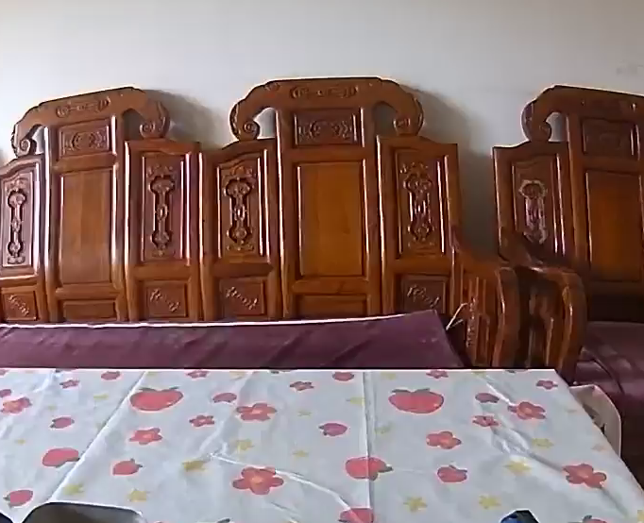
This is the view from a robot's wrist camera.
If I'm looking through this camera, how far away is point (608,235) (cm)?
150.9 centimeters.
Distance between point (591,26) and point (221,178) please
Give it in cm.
118.9 centimeters.
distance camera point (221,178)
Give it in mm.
1593 millimeters.
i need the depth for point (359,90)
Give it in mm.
1553 millimeters.
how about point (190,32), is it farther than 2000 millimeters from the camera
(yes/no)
No.
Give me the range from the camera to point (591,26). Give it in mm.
1507 millimeters.
